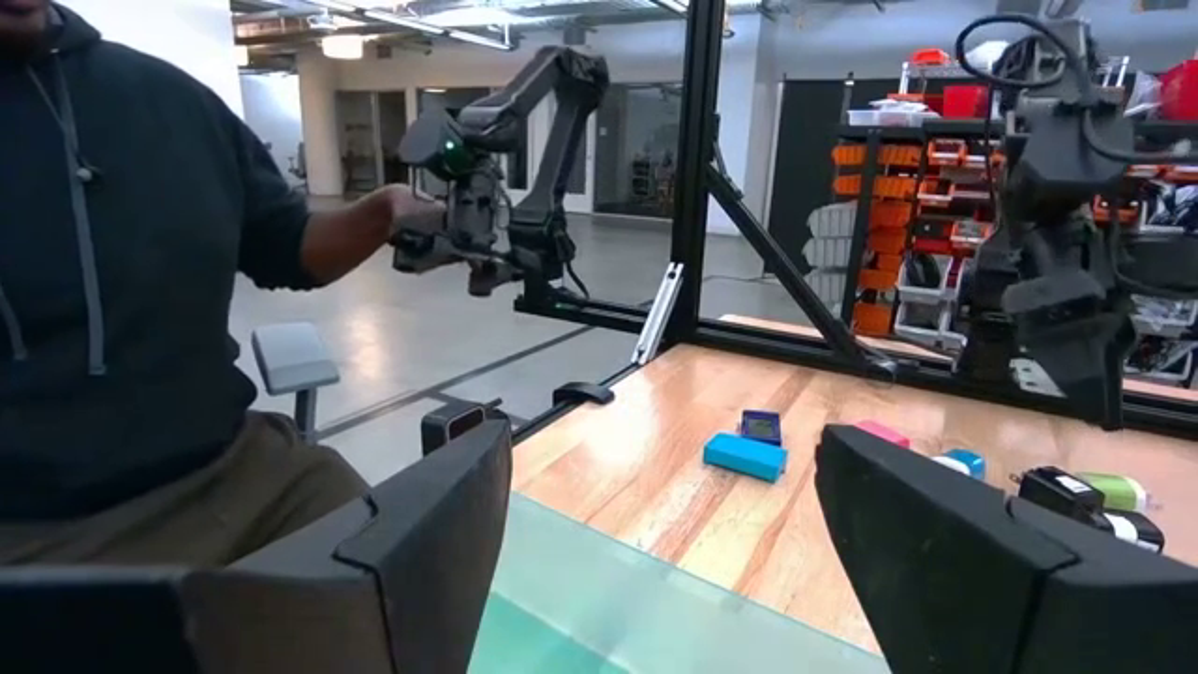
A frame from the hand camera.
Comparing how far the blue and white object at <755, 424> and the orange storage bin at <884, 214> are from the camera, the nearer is the blue and white object.
